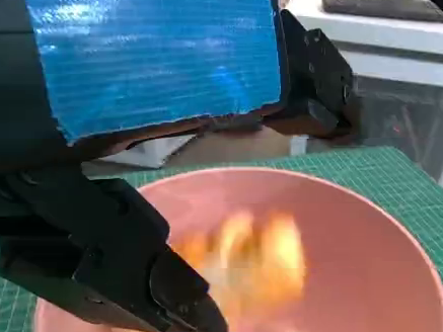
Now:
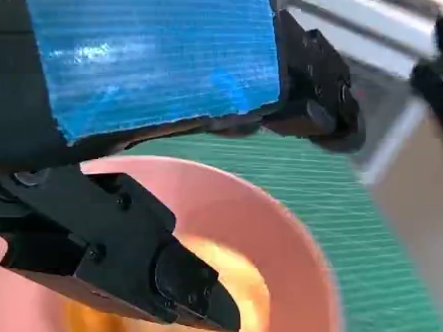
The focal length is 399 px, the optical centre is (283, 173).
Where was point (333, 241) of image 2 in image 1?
[415, 236]
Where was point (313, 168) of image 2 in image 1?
[376, 174]
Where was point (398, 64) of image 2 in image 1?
[438, 74]
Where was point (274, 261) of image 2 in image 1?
[355, 248]
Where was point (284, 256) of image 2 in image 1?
[364, 240]
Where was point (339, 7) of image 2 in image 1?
[364, 36]
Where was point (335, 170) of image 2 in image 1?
[399, 172]
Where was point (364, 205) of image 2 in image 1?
[439, 198]
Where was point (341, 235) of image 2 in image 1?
[422, 229]
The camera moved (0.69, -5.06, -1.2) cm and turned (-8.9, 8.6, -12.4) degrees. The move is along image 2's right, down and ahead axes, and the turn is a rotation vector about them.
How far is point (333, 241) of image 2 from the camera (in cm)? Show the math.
In image 1: (415, 236)
Lens distortion: small
Corrected for the turn = (415, 236) rotated by (8.9, -8.6, 12.4) degrees = (341, 192)
Disparity in y = 192 - 241 = -49 px
Pixels from centre = 192 - 173 = 19 px
Depth = (focal length × move down - pixels from centre × move ahead) / disparity = (399 × (-5.06) - 19 × (-1.2)) / (-49) = (-2018.94 - (-22.8)) / (-49) = -1996.14 / (-49) = 40.7 cm
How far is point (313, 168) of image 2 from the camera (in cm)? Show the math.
In image 1: (376, 174)
Lens distortion: small
Corrected for the turn = (376, 174) rotated by (8.9, -8.6, 12.4) degrees = (320, 126)
Disparity in y = 126 - 168 = -42 px
Pixels from centre = 126 - 173 = -47 px
Depth = (focal length × move down - pixels from centre × move ahead) / disparity = (399 × (-5.06) - (-47) × (-1.2)) / (-42) = (-2018.94 - 56.4) / (-42) = -2075.34 / (-42) = 49.4 cm
